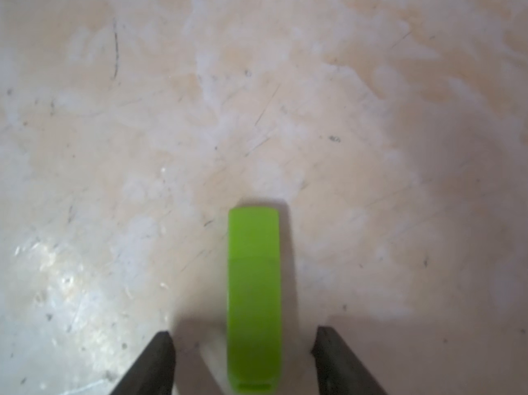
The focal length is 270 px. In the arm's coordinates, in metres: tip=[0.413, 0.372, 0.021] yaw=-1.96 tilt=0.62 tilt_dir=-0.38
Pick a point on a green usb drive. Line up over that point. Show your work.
Green usb drive: at (254, 232)
Spot straight below the gripper: (243, 353)
Gap right in the picture ≈ 0.003 m
Gap up in the picture ≈ 0.039 m
Picture right, in the arm's axes = (cos(yaw), sin(yaw)) = (cos(-1.96), sin(-1.96)) = (-0.379, -0.925)
Picture up, in the arm's axes = (-sin(yaw), cos(yaw)) = (0.925, -0.379)
Move = gap right × picture right + gap up × picture up = 0.003 × (-0.379, -0.925) + 0.039 × (0.925, -0.379) = (0.035, -0.018) m
New position = tip + move = (0.413, 0.372) + (0.035, -0.018) = (0.448, 0.354) m
Length of the move = √(0.035² + (-0.018)²) = 0.039 m
Lined up already (within 0.02 m)? 0.039 ≥ 0.02, so no
